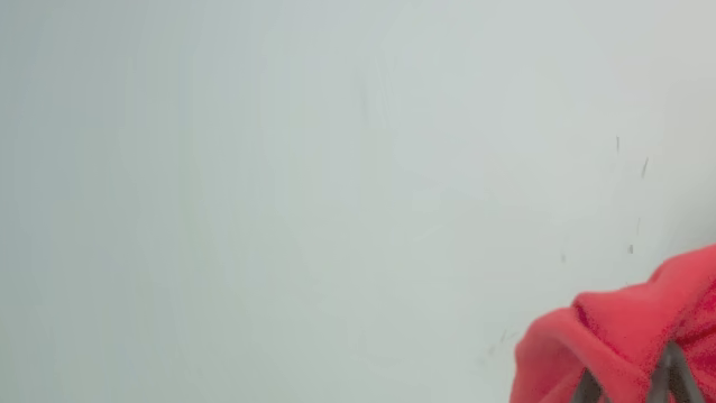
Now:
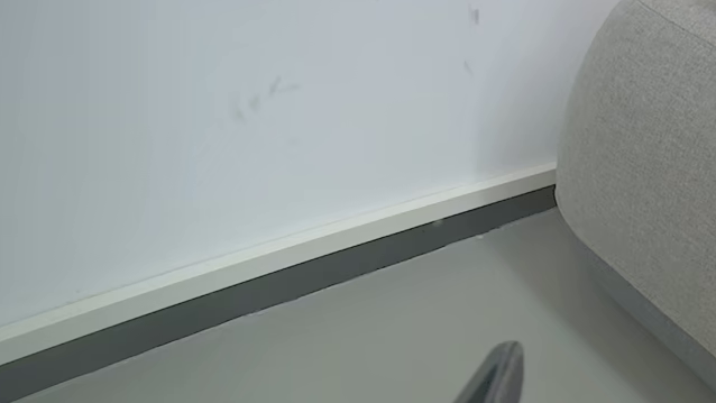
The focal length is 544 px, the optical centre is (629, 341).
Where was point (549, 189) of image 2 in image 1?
hidden
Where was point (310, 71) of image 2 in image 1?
[519, 320]
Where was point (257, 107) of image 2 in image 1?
[487, 352]
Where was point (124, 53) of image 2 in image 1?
[410, 340]
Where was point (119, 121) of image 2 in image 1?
[406, 382]
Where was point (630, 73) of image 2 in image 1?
out of view
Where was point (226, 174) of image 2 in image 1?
[468, 401]
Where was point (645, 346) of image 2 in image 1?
out of view
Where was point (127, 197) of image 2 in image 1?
out of view
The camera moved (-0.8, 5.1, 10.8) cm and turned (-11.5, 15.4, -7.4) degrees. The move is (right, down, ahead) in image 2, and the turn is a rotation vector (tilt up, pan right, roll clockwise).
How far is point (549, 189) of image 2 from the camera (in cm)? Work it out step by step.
In image 1: hidden, so can't triangulate
Depth ≈ 68.2 cm
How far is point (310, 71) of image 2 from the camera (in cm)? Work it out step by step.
In image 1: (519, 320)
Lens distortion: too large to triangulate
Depth ≈ 41.5 cm
